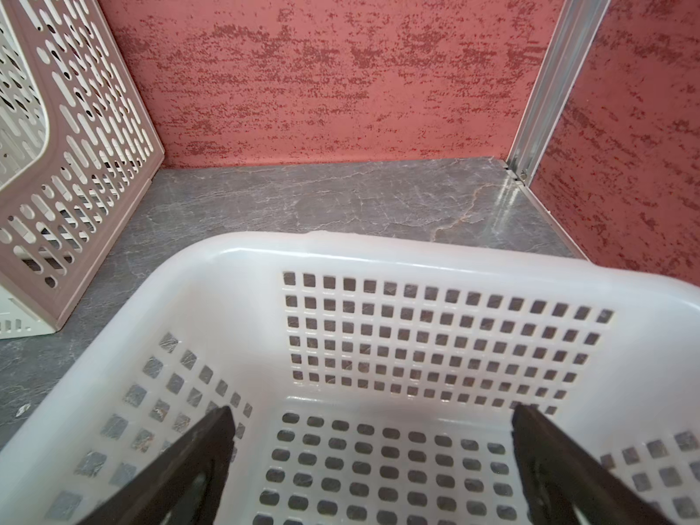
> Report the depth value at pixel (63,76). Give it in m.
The camera is 0.260 metres from pixel (63,76).
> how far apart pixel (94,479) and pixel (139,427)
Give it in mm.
It comes to 18 millimetres.
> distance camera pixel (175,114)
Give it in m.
Its depth is about 0.381 metres.
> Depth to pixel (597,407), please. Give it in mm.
Roughly 157 millimetres.
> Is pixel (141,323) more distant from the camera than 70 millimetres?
yes
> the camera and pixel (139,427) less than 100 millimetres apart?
no
